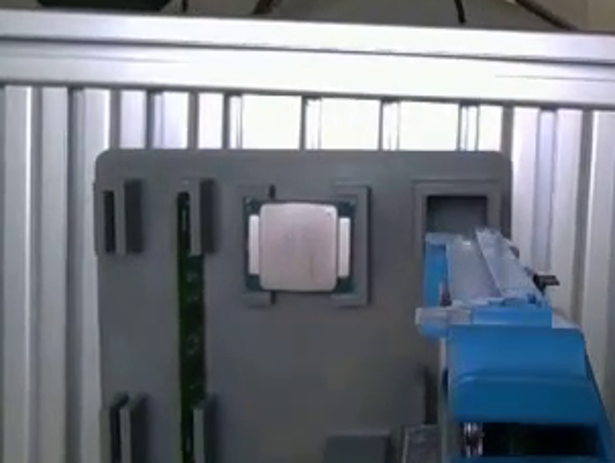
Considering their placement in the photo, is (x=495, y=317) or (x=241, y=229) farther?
(x=241, y=229)

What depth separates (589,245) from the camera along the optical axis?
1.273ft

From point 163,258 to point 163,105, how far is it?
76mm

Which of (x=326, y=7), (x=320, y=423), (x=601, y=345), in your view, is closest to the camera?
(x=601, y=345)

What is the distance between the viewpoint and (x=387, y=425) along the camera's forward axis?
40.8 centimetres

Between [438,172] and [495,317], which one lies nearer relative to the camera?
[495,317]

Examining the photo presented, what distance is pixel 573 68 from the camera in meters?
0.381

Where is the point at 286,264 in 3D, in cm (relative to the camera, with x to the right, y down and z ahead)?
(-0.9, 1.5, 39.0)

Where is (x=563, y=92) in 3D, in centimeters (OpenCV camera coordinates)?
(12.7, -6.9, 38.2)

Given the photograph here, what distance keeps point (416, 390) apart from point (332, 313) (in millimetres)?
57

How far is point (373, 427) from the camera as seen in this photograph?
40.9cm

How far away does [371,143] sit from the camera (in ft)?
1.303

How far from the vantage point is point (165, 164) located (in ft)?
1.332

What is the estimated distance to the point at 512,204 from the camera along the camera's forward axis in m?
0.392

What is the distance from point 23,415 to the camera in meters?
0.440

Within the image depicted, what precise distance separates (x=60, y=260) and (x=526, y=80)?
0.253 meters

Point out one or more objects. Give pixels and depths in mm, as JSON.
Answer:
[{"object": "tray", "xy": [159, 319], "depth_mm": 417}, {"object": "disk", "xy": [514, 419], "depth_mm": 99}]

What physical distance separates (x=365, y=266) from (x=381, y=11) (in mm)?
839
